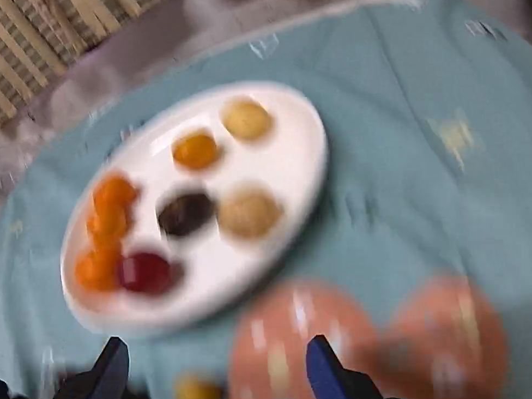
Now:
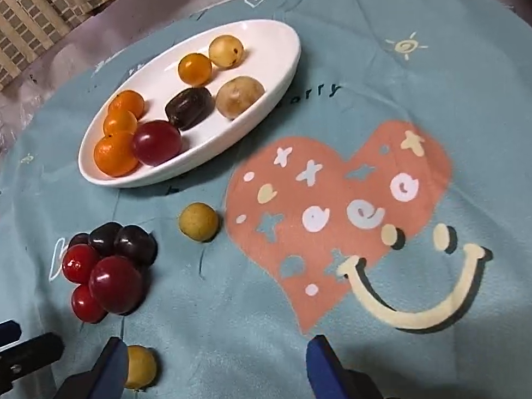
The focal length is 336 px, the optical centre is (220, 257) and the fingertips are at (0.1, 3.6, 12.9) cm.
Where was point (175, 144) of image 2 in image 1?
[168, 280]
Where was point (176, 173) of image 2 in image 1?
[169, 325]
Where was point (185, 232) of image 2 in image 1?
out of view
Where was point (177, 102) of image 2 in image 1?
[171, 216]
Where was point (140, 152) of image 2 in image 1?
[127, 285]
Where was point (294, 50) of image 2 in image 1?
[316, 145]
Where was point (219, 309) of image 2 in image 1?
out of view
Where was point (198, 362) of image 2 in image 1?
out of view
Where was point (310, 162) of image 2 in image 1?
[336, 326]
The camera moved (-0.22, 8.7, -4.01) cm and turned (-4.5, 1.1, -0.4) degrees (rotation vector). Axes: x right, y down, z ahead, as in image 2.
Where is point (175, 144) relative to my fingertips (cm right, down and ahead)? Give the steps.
Same point in image 1: (168, 280)
Lens distortion: small
Corrected for the turn = (168, 280) rotated by (4.5, -1.1, 0.4) degrees = (161, 253)
Disparity in y = 253 - 144 = 109 px
Pixels from centre = 253 - 257 = -4 px
Depth = (focal length * move down - pixels from centre * move ahead) / disparity = (336 * 8.7 - (-4) * (-4.01)) / 109 = (2923.2 - 16.04) / 109 = 2907.16 / 109 = 26.7 cm
Right of the camera: about -3.7 cm
Down from the camera: about -9.4 cm
From the fingertips = (right, down, depth) - fingertips = (-3.7, -9.4, 26.7) - (0.1, 3.6, 12.9) = (-3.8, -13.0, 13.8) cm
Between the fingers? no
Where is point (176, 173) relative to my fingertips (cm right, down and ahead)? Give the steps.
Same point in image 1: (169, 325)
Lens distortion: small
Corrected for the turn = (169, 325) rotated by (4.5, -1.1, 0.4) degrees = (163, 298)
Disparity in y = 298 - 173 = 125 px
Pixels from centre = 298 - 257 = 41 px
Depth = (focal length * move down - pixels from centre * move ahead) / disparity = (336 * 8.7 - 41 * (-4.01)) / 125 = (2923.2 - (-164.41)) / 125 = 3087.61 / 125 = 24.7 cm
Right of the camera: about -3.3 cm
Down from the camera: about -6.4 cm
From the fingertips = (right, down, depth) - fingertips = (-3.3, -6.4, 24.7) - (0.1, 3.6, 12.9) = (-3.4, -10.0, 11.8) cm
Between the fingers? no
